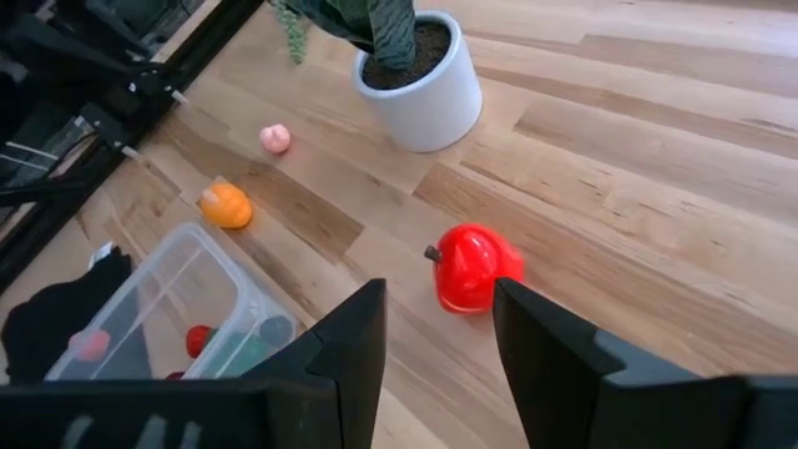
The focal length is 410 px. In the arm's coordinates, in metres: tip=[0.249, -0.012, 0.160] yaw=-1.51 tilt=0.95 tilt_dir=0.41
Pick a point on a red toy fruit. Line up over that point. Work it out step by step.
Red toy fruit: pixel (475, 257)
Where the gripper would land: (546, 384)
Gap right in the picture ≈ -0.024 m
Gap up in the picture ≈ 0.069 m
Picture right, in the arm's axes = (cos(yaw), sin(yaw)) = (cos(-1.51), sin(-1.51)) = (0.061, -0.998)
Picture up, in the arm's axes = (-sin(yaw), cos(yaw)) = (0.998, 0.061)
Move = gap right × picture right + gap up × picture up = -0.024 × (0.061, -0.998) + 0.069 × (0.998, 0.061) = (0.067, 0.028) m
Target = tip + move = (0.249, -0.012) + (0.067, 0.028) = (0.316, 0.016) m
Length of the move = √(0.067² + 0.028²) = 0.073 m
Already lined up (within 0.02 m)? 0.073 ≥ 0.02, so no
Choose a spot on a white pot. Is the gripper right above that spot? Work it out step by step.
White pot: pixel (428, 111)
Where the gripper would land: (546, 384)
Gap right in the picture ≈ -0.052 m
Gap up in the picture ≈ 0.201 m
Picture right, in the arm's axes = (cos(yaw), sin(yaw)) = (cos(-1.51), sin(-1.51)) = (0.061, -0.998)
Picture up, in the arm's axes = (-sin(yaw), cos(yaw)) = (0.998, 0.061)
Move = gap right × picture right + gap up × picture up = -0.052 × (0.061, -0.998) + 0.201 × (0.998, 0.061) = (0.197, 0.064) m
Target = tip + move = (0.249, -0.012) + (0.197, 0.064) = (0.446, 0.052) m
Length of the move = √(0.197² + 0.064²) = 0.207 m
Lined up (within 0.02 m)? 0.207 ≥ 0.02, so no
